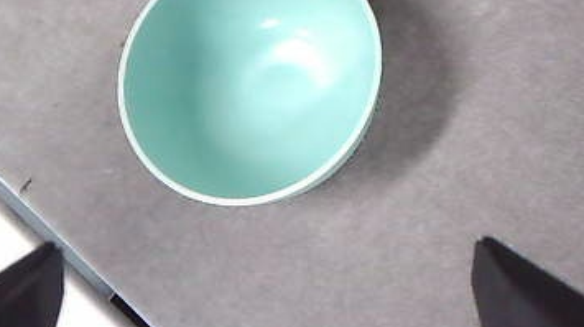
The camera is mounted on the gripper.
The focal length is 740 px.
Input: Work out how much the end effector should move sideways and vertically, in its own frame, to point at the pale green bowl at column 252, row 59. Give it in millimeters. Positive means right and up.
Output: -8, -52
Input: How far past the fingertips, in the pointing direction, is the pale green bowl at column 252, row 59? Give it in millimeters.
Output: 254
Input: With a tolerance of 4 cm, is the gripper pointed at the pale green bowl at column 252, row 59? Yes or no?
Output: No
